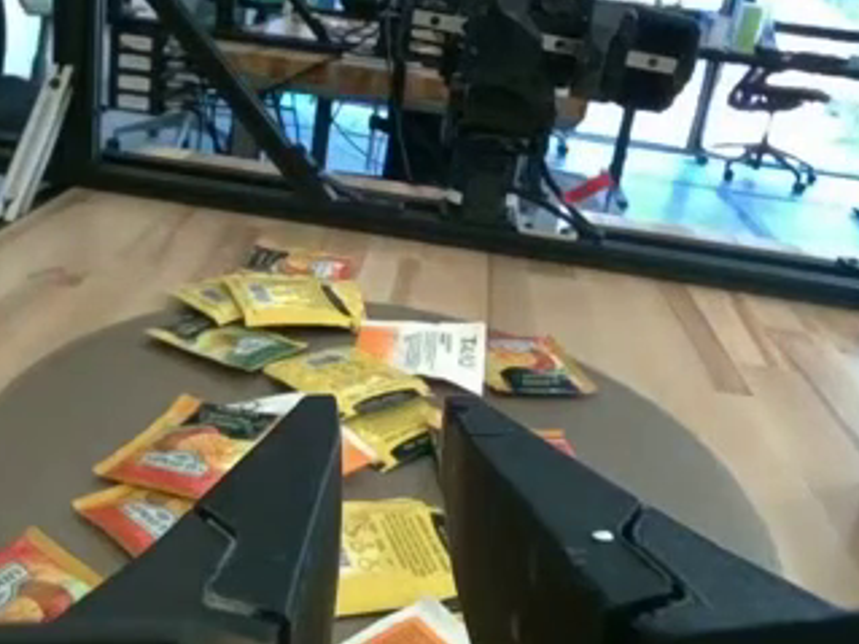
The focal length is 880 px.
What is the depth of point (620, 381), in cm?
53.4
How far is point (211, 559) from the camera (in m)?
0.07
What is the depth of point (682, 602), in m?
0.06
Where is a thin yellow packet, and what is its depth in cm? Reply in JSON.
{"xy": [284, 300], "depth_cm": 56.0}
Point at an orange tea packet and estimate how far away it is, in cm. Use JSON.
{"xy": [133, 513], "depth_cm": 36.3}
